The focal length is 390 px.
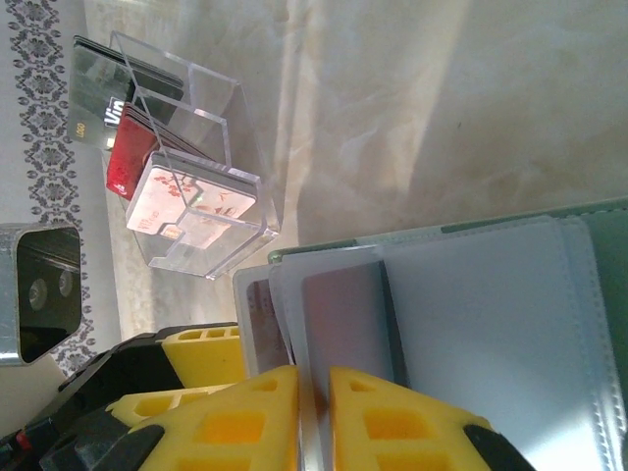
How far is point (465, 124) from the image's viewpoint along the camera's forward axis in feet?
0.374

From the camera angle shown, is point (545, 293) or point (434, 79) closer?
point (545, 293)

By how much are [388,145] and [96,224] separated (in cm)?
68.5

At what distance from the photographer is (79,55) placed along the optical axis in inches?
7.55

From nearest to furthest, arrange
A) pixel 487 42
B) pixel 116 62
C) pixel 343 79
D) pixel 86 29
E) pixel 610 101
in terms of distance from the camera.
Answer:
1. pixel 610 101
2. pixel 487 42
3. pixel 343 79
4. pixel 116 62
5. pixel 86 29

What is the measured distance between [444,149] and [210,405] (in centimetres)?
9.8

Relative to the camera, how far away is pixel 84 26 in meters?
0.676

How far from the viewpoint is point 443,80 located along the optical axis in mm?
118

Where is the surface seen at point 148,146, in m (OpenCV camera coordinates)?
(-0.090, -0.051, 0.209)

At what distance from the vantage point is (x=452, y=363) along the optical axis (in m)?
0.112

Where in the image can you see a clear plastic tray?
(197, 196)

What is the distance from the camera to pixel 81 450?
10.0 cm

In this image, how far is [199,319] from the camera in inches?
12.77

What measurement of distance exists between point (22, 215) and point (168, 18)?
1.624ft

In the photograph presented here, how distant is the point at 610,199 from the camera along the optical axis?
87 mm

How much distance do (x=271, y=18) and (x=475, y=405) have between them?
19.0 cm

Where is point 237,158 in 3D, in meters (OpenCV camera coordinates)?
(-0.046, -0.049, 0.233)

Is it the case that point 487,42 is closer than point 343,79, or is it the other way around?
point 487,42

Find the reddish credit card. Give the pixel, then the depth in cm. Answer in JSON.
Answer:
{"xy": [343, 314], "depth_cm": 10.4}
